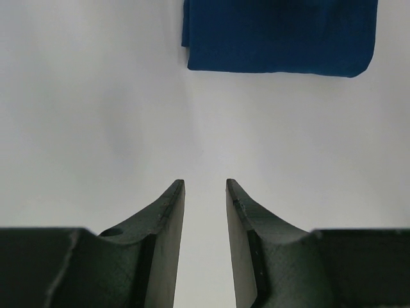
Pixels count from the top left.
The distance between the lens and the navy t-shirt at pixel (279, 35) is 0.237 meters.
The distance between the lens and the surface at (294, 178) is 0.303 meters.
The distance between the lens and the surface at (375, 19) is 0.250 meters.
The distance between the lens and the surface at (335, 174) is 0.314 meters.
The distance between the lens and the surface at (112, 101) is 0.248 meters.
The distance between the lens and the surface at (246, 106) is 0.275 meters.
